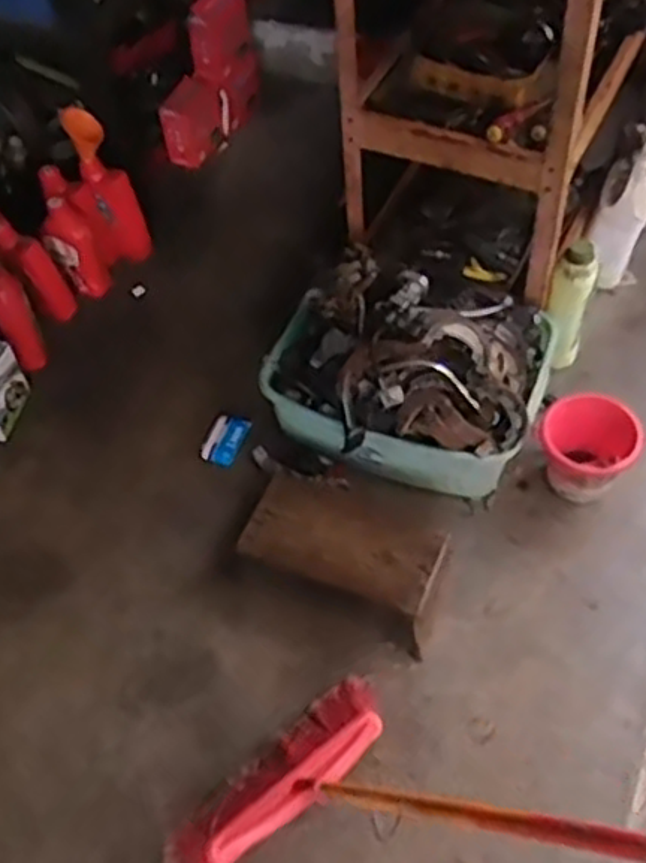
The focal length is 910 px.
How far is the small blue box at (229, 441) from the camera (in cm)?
165.2
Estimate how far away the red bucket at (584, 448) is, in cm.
145.5
